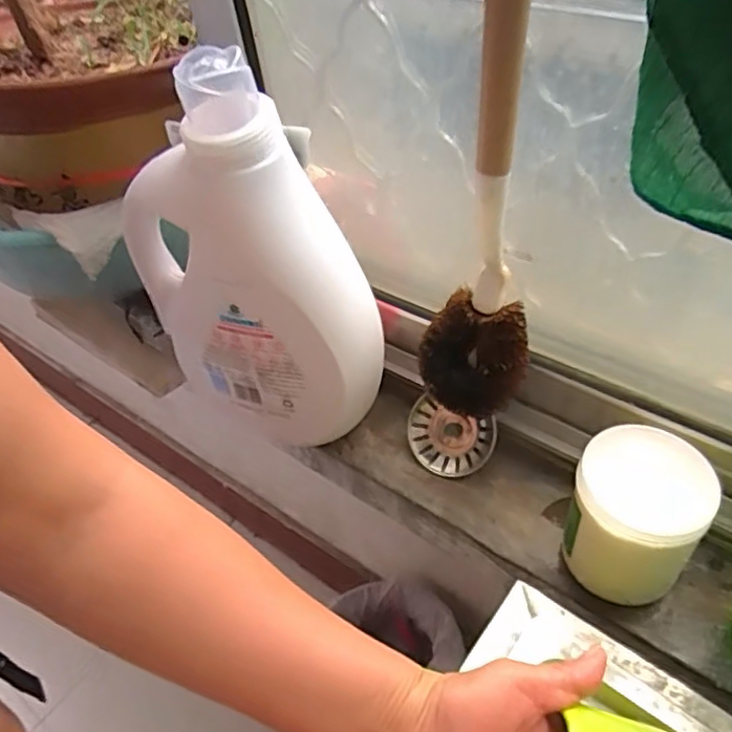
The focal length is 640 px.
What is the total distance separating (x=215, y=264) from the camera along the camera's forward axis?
17.17 inches

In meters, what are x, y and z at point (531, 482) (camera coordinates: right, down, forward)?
(0.134, 0.095, 0.519)

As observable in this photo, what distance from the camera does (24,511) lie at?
0.930 feet

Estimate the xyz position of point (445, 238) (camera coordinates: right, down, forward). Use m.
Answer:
(0.085, -0.137, 0.688)

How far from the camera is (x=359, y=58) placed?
0.611 metres

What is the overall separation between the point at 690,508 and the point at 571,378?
0.413ft

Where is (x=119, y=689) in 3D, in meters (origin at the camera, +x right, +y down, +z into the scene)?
(-0.391, 0.512, 1.010)

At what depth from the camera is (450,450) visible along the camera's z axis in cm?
53.9

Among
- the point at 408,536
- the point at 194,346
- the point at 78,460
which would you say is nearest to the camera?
the point at 78,460

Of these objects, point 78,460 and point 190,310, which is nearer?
point 78,460

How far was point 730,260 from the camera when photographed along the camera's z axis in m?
0.505

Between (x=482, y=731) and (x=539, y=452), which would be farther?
(x=539, y=452)

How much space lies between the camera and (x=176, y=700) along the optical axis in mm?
1020

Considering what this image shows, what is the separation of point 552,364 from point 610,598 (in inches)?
6.67

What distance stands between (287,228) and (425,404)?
0.659ft

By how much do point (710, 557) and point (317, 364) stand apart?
0.320 m

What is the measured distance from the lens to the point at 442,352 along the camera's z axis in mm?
486

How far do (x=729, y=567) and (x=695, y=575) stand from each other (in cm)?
2.5

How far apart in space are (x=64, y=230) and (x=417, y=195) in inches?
13.47

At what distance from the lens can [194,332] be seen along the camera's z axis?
0.504 metres

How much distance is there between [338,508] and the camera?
1004 mm

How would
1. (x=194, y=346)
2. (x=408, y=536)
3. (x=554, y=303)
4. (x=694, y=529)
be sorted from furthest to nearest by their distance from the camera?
1. (x=408, y=536)
2. (x=554, y=303)
3. (x=194, y=346)
4. (x=694, y=529)

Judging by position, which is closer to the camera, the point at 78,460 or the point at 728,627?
the point at 78,460
